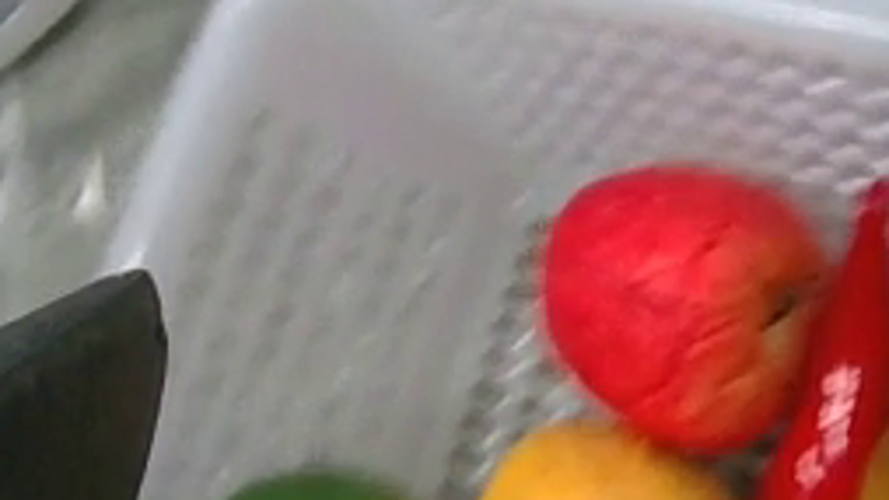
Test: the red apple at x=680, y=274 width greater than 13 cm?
no
